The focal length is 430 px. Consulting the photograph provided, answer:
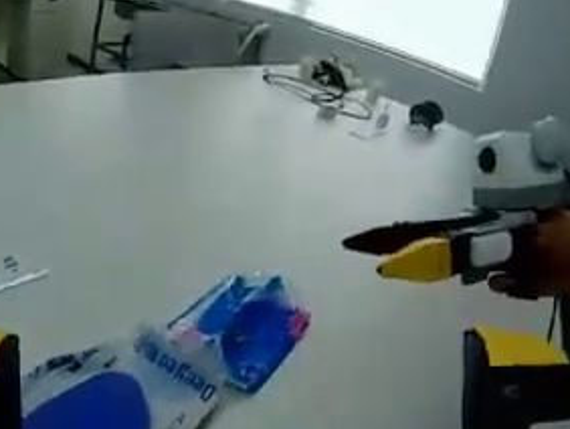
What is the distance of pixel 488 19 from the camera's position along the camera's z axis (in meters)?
1.84

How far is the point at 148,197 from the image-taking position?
0.60 meters

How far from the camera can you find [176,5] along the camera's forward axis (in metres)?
2.69

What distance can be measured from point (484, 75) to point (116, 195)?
1958 millimetres

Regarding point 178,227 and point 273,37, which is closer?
point 178,227

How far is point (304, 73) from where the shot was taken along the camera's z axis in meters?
1.66

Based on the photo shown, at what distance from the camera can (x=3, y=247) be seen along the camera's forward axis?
0.41 meters

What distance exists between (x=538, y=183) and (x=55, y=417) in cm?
41.3

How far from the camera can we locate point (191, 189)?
653 millimetres

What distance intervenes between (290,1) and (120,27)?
1352 millimetres

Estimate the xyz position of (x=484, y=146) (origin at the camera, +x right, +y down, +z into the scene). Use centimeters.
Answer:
(17.3, -5.3, 33.6)

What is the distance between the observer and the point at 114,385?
1.033ft

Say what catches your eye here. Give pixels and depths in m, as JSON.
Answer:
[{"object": "white desk", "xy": [191, 177], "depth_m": 0.687}]

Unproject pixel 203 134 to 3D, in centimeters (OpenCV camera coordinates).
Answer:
(-16.8, -16.3, 85.5)

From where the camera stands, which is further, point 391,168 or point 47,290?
point 391,168

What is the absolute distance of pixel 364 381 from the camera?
0.42m

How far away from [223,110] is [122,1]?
2047mm

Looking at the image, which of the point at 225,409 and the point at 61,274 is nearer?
the point at 225,409
